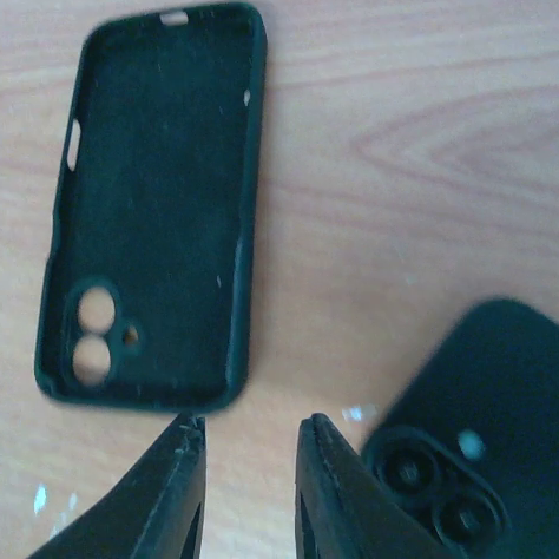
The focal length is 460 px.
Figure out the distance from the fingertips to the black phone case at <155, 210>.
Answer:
9.9 cm
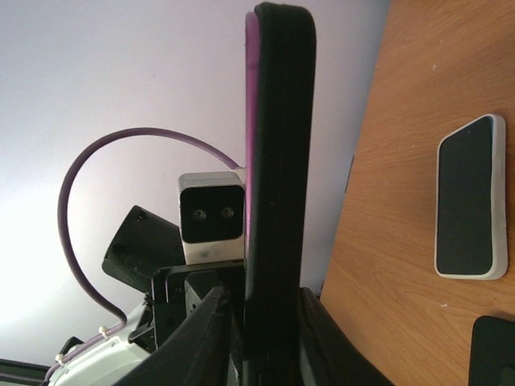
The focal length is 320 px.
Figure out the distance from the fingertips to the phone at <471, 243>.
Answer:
25.8 cm
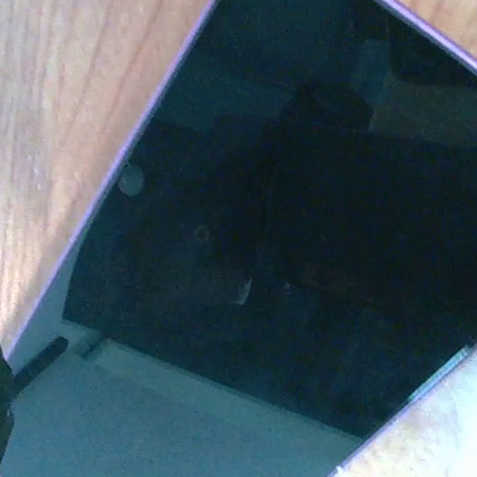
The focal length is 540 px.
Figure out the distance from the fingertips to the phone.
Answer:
3.2 cm
